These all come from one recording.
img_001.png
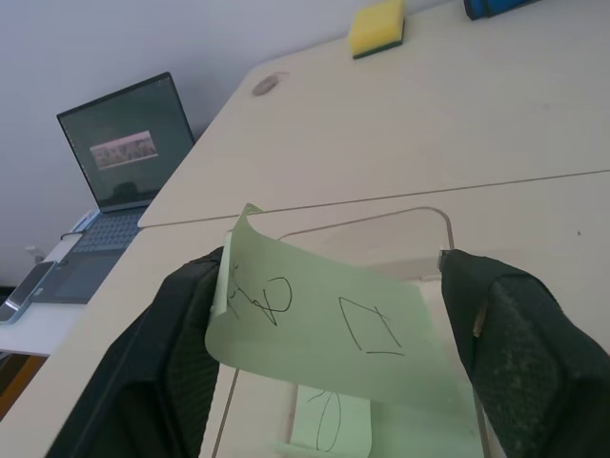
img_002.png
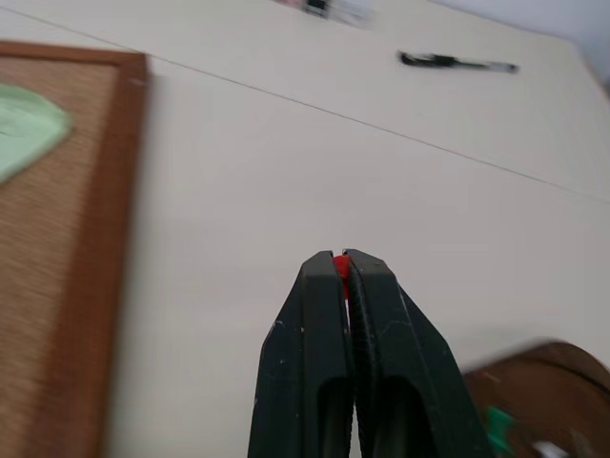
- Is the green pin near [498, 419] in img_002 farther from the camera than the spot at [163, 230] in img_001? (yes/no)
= No
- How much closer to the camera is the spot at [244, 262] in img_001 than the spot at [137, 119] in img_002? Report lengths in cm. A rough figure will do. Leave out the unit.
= 11
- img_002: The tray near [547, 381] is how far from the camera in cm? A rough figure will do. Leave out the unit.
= 15
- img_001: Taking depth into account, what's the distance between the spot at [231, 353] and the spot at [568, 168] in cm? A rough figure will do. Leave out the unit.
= 26
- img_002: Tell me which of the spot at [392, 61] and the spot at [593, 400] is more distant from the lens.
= spot at [392, 61]
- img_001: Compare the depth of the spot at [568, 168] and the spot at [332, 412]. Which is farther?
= spot at [568, 168]
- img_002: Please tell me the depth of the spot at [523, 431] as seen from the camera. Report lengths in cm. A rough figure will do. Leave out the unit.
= 14
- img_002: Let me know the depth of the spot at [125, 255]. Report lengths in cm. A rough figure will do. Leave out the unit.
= 16
